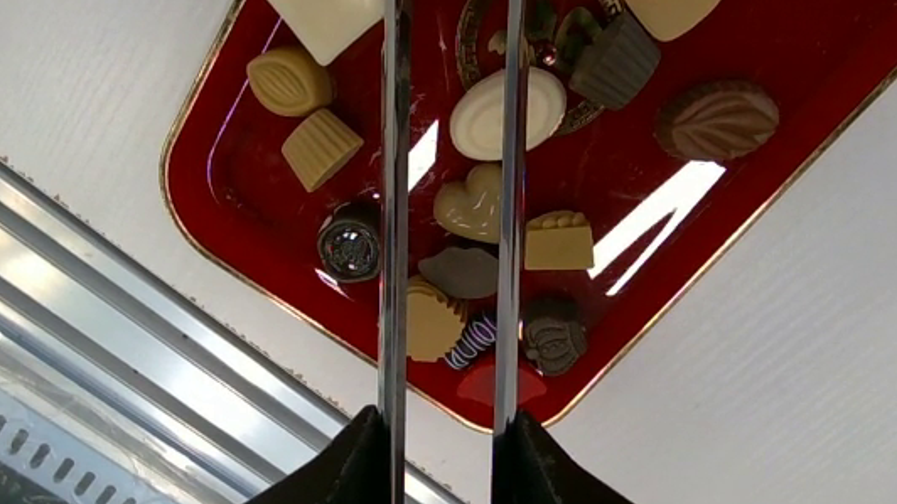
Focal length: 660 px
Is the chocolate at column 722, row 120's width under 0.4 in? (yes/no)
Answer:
No.
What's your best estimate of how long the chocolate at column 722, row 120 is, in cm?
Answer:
Approx. 3.5 cm.
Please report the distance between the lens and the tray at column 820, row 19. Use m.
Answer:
Approx. 0.198 m.
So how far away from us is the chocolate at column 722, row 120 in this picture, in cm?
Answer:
Approx. 20.0 cm.
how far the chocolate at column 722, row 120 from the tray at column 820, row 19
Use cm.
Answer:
Approx. 4.2 cm.
